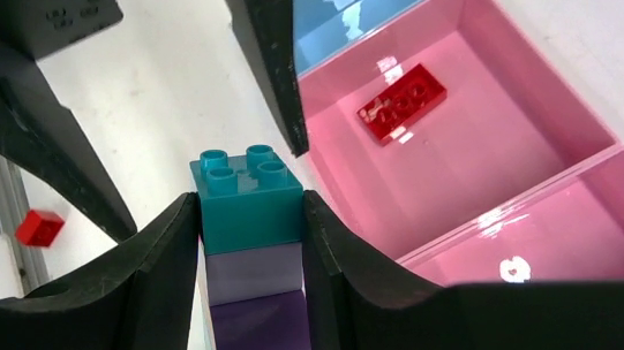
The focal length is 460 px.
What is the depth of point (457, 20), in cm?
36.5
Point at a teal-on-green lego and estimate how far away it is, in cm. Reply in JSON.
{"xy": [250, 195], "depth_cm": 13.5}
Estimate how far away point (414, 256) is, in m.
0.282
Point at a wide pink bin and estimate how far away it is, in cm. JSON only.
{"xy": [512, 128], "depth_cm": 34.4}
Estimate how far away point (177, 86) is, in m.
0.463
